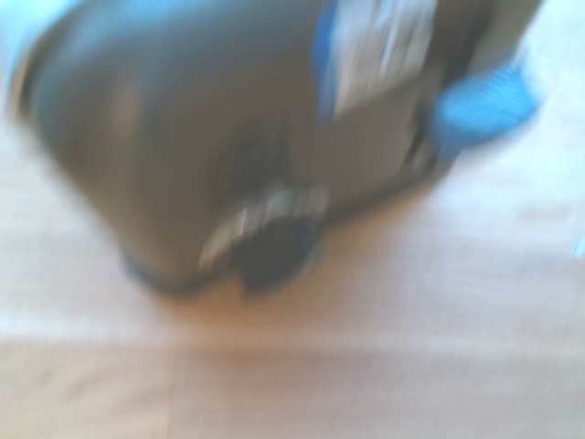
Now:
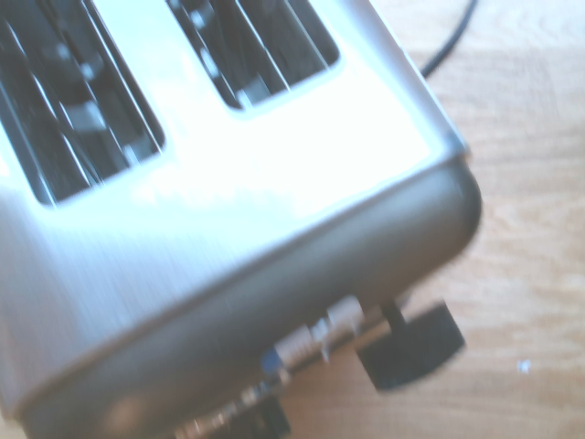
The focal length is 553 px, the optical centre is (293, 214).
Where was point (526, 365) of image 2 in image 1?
[580, 249]
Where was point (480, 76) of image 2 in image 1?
out of view
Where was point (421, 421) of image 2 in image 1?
[460, 298]
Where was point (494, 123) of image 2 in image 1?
out of view
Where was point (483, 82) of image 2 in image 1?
out of view
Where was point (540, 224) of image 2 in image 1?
out of view
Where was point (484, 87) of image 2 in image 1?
out of view
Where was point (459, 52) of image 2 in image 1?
out of view
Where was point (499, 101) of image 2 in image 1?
out of view
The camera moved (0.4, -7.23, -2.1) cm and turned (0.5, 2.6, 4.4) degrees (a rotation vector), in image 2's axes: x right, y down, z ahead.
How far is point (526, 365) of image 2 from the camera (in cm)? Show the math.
In image 1: (580, 249)
Lens distortion: small
Corrected for the turn = (580, 249) rotated by (-0.5, -2.6, -4.4) degrees = (551, 232)
Parallax in y = 232 - 365 = -133 px
Pixels from centre = 232 - 214 = 18 px
Depth = (focal length · move down - pixels from centre · move ahead) / parallax = (553 · (-7.23) - 18 · (-2.1)) / (-133) = (-3998.19 - (-37.8)) / (-133) = -3960.39 / (-133) = 29.8 cm
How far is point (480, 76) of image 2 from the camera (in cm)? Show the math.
In image 1: out of view, so can't triangulate
Estimated depth ≈ 34.8 cm
